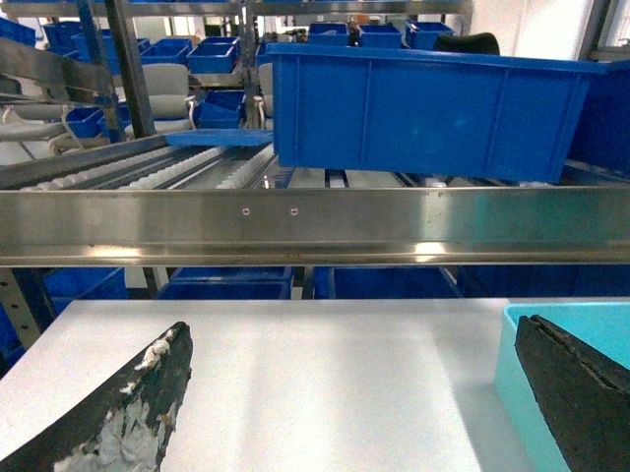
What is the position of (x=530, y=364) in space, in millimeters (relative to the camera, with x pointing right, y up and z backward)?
(56, -32, -108)

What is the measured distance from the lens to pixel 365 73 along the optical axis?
55.5cm

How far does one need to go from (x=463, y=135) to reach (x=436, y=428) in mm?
408

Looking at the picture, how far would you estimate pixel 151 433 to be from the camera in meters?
0.080

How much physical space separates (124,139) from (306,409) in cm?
113.5

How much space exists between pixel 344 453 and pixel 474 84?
1.638 feet

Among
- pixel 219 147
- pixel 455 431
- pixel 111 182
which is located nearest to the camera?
pixel 455 431

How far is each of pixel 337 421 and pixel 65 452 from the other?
36.9cm

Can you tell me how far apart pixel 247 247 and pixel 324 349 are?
15.8 cm

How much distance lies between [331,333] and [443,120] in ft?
1.136

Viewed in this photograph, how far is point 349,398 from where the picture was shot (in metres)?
0.420

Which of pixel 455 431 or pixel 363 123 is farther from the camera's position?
pixel 363 123

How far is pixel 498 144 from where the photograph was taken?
0.592 meters

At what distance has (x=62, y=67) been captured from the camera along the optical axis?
3.248 feet

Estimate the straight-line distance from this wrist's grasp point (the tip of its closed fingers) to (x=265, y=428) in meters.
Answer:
0.337

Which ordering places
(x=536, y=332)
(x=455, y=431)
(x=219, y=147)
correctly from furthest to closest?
(x=219, y=147), (x=455, y=431), (x=536, y=332)

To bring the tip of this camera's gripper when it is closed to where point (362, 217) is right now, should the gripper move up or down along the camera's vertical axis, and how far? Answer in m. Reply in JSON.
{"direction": "up", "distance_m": 0.056}

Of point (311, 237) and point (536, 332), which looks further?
point (311, 237)

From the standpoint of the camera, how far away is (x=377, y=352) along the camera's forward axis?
480 millimetres

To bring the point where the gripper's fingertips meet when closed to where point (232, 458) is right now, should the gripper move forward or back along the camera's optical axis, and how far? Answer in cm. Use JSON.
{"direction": "forward", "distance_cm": 26.2}

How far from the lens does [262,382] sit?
44.2 cm

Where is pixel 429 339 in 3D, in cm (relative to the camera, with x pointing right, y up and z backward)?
(13.3, -11.8, -49.7)

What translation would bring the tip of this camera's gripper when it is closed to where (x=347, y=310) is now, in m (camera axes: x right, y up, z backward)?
(0.026, -0.068, -0.456)

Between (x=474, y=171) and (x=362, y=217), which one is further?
(x=474, y=171)

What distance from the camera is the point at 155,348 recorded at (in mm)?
84

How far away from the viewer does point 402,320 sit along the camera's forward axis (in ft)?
1.748

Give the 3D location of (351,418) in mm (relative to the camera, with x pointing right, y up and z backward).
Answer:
(29, -174, -399)
